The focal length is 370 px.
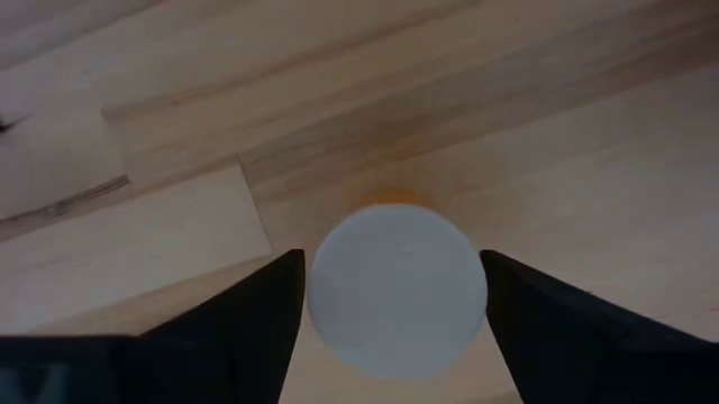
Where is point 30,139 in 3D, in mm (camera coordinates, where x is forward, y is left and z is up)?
(162, 149, 30)

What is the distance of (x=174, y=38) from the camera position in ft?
0.49

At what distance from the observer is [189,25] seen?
0.15m

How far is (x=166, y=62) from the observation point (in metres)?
0.15

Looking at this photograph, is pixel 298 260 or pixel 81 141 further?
pixel 81 141

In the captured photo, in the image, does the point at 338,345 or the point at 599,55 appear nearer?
the point at 338,345

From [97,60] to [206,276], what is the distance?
4.12 inches

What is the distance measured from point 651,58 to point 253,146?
162mm

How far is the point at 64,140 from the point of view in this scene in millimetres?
161

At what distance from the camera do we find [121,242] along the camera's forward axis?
0.17 meters

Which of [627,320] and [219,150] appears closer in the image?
[627,320]

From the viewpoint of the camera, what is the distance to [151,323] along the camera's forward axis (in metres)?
0.17

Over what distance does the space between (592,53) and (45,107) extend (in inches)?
9.08

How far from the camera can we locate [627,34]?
0.14 m

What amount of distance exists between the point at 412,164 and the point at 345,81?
44 millimetres

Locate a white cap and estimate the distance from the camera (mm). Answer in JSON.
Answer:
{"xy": [393, 288], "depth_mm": 89}

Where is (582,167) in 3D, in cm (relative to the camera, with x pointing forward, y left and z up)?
(14.8, -9.0, 1.5)

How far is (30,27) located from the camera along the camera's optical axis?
15.3 cm
